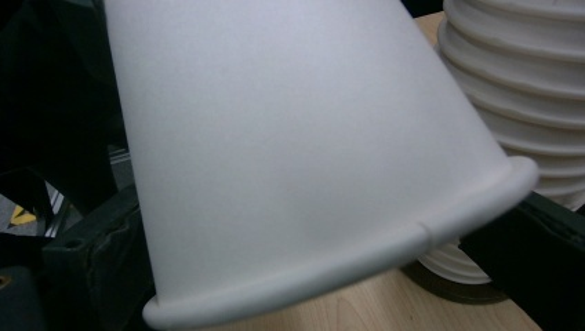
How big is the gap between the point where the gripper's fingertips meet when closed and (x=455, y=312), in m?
0.16

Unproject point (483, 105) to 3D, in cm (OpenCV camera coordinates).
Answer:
(7.3, -2.3, 11.4)

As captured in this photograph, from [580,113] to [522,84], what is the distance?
0.84 inches

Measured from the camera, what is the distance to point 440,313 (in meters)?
0.20

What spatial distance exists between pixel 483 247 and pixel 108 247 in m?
0.09

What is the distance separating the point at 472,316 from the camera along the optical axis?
198mm

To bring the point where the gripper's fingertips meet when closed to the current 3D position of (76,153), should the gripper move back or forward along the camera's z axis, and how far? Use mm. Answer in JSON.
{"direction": "forward", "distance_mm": 264}

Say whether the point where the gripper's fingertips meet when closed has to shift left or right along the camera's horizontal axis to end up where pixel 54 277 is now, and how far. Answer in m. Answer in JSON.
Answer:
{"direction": "left", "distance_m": 0.051}

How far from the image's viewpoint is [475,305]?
0.20m

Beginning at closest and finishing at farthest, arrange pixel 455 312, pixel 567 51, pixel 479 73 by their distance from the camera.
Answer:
pixel 567 51
pixel 479 73
pixel 455 312

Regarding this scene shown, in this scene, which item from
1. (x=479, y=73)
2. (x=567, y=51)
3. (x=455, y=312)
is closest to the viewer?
(x=567, y=51)

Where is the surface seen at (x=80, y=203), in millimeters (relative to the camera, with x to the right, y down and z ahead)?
(-312, 57, 439)

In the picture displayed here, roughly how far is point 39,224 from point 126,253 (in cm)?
137.1

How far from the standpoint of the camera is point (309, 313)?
0.21 metres

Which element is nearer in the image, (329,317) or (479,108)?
(479,108)

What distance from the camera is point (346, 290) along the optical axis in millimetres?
223

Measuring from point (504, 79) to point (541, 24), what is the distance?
19mm

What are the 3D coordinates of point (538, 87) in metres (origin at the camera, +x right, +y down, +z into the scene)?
(0.080, -0.025, 0.097)

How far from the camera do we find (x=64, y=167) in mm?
382

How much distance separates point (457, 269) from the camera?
0.19 metres

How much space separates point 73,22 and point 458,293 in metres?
0.24

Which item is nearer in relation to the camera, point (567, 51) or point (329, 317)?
point (567, 51)

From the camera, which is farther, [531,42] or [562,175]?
[562,175]

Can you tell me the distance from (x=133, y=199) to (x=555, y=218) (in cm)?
9.2

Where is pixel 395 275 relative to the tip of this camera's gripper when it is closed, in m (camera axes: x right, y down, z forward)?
(0.069, 0.076, 0.112)

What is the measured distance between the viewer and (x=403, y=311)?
0.21 metres

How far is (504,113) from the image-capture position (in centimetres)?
10.9
